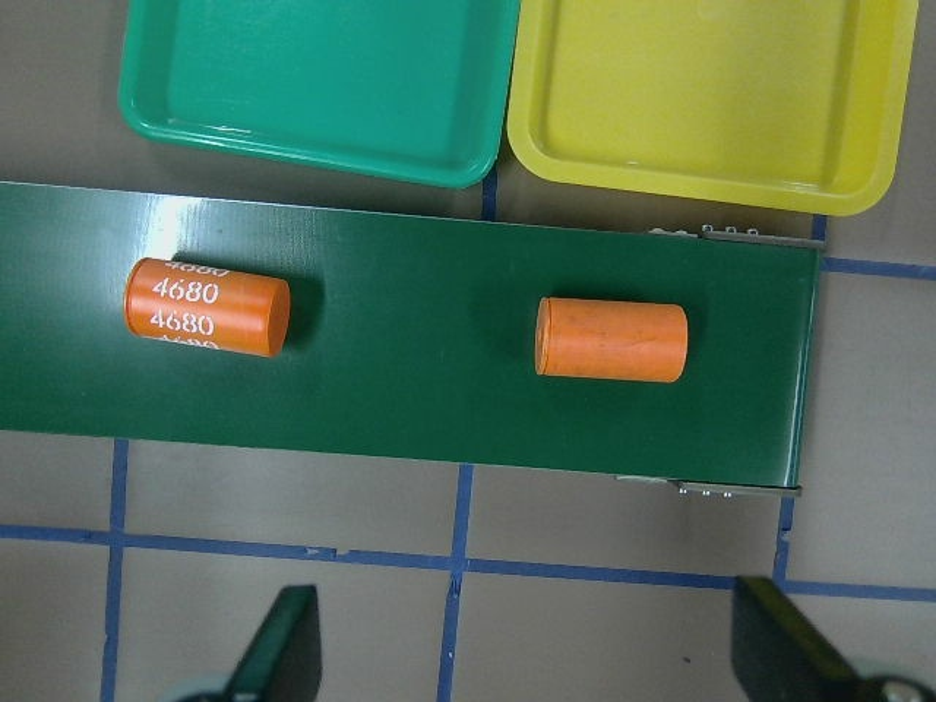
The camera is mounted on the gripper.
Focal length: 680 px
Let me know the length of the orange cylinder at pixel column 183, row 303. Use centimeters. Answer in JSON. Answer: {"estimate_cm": 9.1}
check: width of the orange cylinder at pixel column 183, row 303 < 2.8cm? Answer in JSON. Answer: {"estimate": false}
